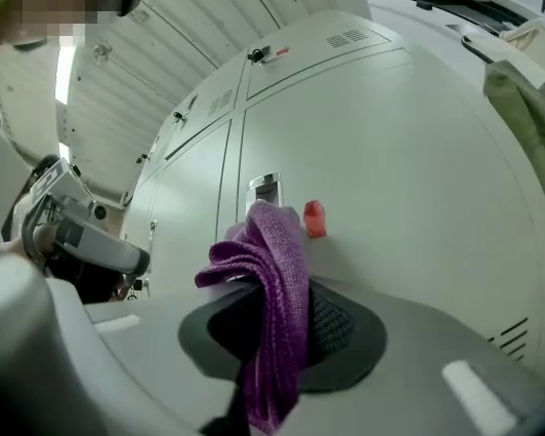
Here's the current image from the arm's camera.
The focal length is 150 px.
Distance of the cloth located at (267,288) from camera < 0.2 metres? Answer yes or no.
yes
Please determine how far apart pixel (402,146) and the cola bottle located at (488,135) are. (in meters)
no cola bottle visible
